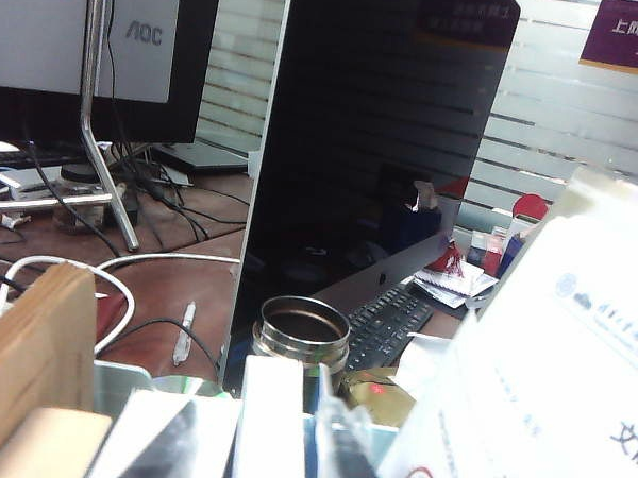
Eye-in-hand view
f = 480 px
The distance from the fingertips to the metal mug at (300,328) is 32 cm.
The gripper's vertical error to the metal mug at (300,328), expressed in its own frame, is 20 cm down.
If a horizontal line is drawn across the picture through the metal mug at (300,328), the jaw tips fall below it.
